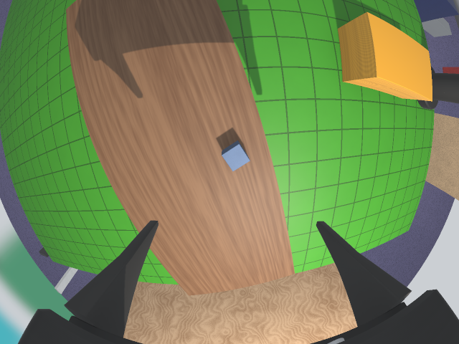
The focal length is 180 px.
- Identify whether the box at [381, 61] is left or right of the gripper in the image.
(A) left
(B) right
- (B) right
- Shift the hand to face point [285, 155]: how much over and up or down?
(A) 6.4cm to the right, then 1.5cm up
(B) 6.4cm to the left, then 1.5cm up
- (A) 6.4cm to the right, then 1.5cm up
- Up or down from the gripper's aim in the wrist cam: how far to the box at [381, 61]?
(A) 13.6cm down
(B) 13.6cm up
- (B) 13.6cm up
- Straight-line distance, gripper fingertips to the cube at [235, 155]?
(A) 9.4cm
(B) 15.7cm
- (A) 9.4cm
